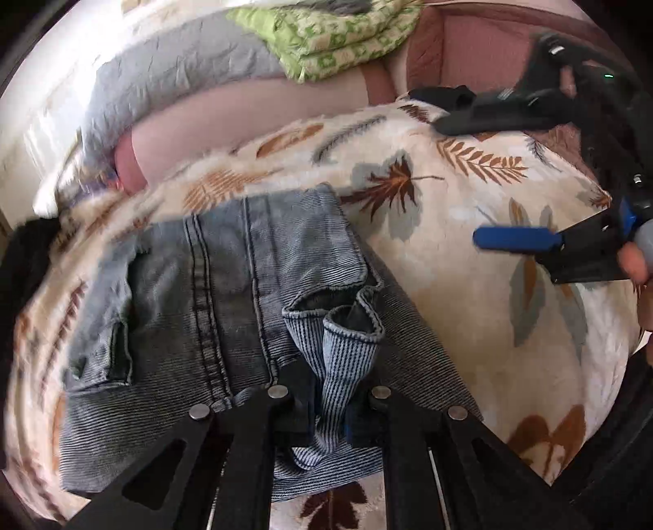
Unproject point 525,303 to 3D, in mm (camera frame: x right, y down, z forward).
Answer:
(138, 17, 131)

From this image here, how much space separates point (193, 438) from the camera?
50mm

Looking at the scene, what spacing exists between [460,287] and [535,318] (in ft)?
0.20

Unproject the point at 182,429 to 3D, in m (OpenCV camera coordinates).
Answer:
(-0.041, 0.043, 0.053)

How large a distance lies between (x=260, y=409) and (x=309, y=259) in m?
0.10

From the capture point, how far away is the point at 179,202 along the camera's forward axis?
334 millimetres

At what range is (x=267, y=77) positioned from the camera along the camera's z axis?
1.425 feet

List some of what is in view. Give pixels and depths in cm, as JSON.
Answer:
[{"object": "leaf-print blanket", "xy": [469, 195], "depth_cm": 21.4}]

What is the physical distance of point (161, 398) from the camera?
89mm

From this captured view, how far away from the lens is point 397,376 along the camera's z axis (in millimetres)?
102

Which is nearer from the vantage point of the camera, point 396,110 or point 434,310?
point 434,310

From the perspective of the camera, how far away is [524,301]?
13.2cm

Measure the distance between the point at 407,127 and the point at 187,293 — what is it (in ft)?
1.29

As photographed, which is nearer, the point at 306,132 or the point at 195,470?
the point at 195,470

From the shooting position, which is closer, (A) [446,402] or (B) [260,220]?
(A) [446,402]

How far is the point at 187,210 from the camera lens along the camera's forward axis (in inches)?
12.11

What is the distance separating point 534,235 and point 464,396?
0.359 feet

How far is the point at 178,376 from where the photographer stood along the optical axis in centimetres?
9.8
